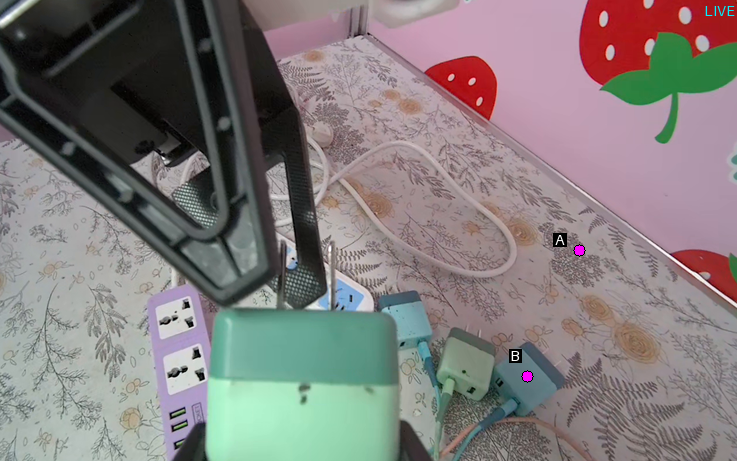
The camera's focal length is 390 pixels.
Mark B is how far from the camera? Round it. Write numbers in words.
Fifteen inches.
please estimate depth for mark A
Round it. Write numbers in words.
Twenty inches.
